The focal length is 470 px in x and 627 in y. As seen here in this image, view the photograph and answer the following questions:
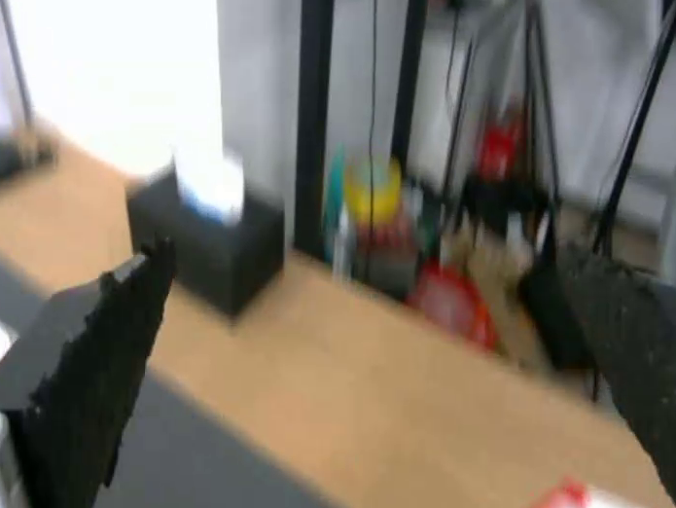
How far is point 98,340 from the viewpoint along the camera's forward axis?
0.284ft

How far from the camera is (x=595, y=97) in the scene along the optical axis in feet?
7.604

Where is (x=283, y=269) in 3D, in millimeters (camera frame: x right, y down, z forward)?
(-88, 18, 760)

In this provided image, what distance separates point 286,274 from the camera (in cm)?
75.4

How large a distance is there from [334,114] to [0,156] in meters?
0.661

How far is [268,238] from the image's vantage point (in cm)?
67.5

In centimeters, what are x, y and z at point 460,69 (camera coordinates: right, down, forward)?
(42.9, -48.5, 165.9)

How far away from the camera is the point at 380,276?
3.249 feet

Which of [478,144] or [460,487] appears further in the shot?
[478,144]

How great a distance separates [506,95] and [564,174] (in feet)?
1.441

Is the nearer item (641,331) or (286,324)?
(641,331)

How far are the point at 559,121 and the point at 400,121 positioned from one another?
4.882ft

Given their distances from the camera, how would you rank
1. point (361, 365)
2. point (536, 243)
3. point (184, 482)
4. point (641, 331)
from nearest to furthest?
point (641, 331) → point (184, 482) → point (361, 365) → point (536, 243)

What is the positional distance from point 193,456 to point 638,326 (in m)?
0.507

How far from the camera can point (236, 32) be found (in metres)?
0.734

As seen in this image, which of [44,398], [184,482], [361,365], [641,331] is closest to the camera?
[44,398]

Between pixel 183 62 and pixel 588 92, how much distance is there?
219.2 cm

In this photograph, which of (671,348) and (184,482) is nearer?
(671,348)

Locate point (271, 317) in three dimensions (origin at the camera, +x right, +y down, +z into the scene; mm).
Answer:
(-96, 69, 686)

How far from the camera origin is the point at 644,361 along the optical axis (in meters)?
0.096

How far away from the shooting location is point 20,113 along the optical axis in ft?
3.290

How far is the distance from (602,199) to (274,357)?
92.68 inches

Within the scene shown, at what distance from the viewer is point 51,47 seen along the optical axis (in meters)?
0.910
